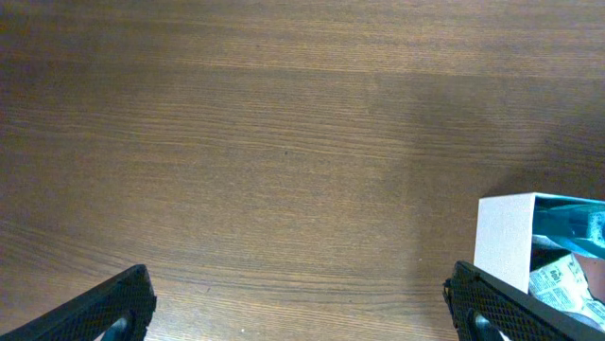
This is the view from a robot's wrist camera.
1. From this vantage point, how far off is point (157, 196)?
roughly 0.376 m
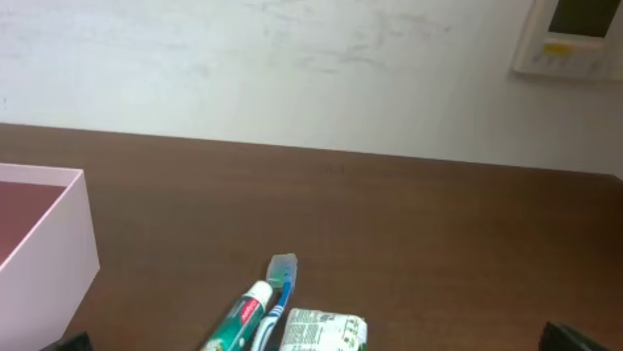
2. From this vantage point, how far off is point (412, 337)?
roughly 0.328 m
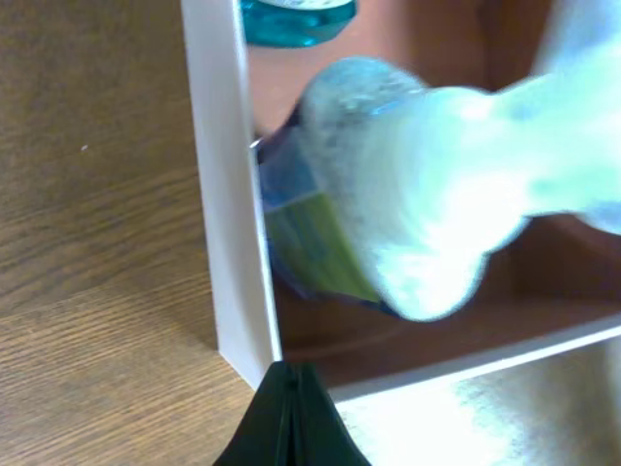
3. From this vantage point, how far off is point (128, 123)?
roughly 0.190 m
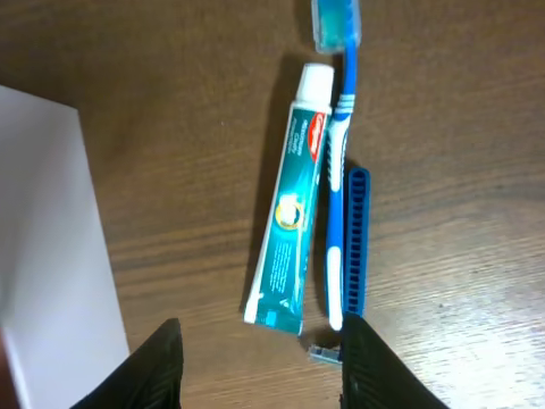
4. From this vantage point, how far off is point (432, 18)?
roughly 0.208 m
